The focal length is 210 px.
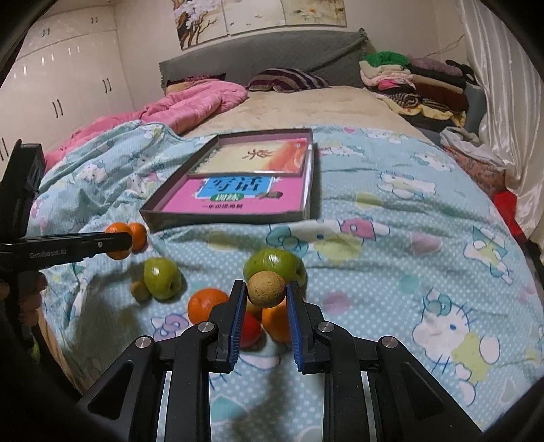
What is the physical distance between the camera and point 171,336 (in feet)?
0.49

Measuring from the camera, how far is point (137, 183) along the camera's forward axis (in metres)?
0.35

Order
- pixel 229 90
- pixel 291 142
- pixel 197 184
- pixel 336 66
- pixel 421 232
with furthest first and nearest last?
pixel 336 66
pixel 229 90
pixel 291 142
pixel 197 184
pixel 421 232

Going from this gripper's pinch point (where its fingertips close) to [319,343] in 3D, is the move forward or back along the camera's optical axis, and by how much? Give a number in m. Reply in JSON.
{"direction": "back", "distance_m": 0.059}

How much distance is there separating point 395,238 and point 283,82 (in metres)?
1.48

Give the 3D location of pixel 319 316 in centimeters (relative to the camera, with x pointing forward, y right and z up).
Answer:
(8.4, 2.2, -3.6)

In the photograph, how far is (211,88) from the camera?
3.816 feet

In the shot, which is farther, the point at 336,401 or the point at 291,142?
the point at 291,142

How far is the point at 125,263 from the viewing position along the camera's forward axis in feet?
0.73

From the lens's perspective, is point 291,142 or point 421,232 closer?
point 421,232

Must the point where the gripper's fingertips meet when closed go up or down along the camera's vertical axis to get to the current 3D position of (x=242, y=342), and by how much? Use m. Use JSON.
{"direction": "down", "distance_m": 0.046}

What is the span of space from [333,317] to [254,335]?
0.06 metres

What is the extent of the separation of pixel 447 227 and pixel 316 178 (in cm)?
20.3

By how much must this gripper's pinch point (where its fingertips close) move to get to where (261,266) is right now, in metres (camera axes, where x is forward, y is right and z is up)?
(0.039, -0.007, 0.010)

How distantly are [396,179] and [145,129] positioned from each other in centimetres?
66.7

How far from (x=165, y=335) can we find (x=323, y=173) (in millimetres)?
300

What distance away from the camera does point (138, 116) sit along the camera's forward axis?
2.699 feet

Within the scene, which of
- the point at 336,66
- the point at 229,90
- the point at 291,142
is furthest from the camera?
the point at 336,66

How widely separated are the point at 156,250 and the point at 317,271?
7.47 inches

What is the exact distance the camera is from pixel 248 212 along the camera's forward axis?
0.26 m

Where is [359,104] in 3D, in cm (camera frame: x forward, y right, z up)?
(75.7, 41.6, 58.6)

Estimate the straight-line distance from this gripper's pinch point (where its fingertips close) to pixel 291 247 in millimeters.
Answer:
77

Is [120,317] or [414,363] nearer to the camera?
[414,363]

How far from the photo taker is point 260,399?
4.41 inches

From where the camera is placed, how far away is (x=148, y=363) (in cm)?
5.1

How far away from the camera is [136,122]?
540mm

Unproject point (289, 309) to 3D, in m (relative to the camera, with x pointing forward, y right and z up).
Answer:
(0.099, 0.010, -0.038)
